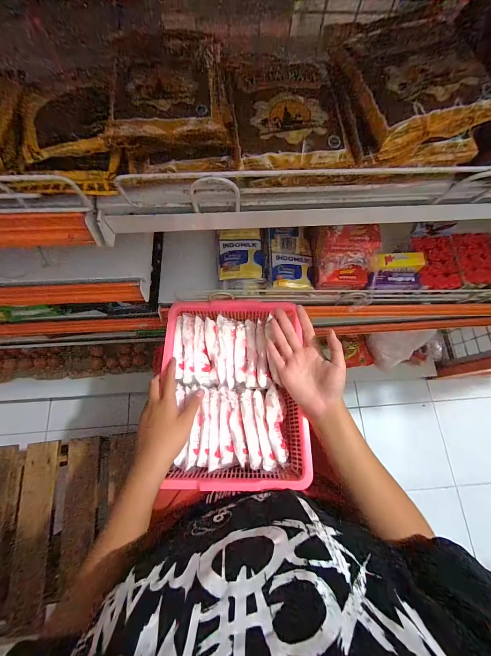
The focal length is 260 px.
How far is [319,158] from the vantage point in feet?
0.760

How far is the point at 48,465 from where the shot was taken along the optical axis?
61.1cm

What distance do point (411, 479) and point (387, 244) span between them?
1115 millimetres

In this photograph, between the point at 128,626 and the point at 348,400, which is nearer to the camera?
the point at 128,626

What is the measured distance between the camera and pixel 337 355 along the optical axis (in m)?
0.385

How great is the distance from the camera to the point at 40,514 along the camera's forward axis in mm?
590

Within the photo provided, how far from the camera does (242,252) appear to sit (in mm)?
483

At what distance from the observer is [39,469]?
2.003ft

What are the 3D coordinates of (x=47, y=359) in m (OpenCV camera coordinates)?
(-0.722, 0.114, 0.964)

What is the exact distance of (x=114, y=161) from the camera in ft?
0.779

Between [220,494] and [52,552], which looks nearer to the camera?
[220,494]

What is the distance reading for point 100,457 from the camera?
62.4 centimetres

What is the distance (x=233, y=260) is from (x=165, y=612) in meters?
0.442

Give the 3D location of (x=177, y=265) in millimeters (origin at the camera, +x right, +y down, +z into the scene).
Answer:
(-143, -131, 553)

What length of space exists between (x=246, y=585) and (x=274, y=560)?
0.031 metres

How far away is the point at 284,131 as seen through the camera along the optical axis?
0.226 m

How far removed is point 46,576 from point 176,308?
2.075 feet

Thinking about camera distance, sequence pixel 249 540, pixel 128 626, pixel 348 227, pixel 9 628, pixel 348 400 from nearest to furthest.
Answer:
pixel 128 626 < pixel 249 540 < pixel 348 227 < pixel 9 628 < pixel 348 400

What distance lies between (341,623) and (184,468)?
0.825 feet

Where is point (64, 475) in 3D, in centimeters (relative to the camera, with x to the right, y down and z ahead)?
(-41.8, 34.1, 61.2)

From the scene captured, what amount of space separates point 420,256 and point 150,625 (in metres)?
0.564

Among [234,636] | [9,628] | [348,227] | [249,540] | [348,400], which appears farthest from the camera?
[348,400]

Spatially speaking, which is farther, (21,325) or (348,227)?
(21,325)
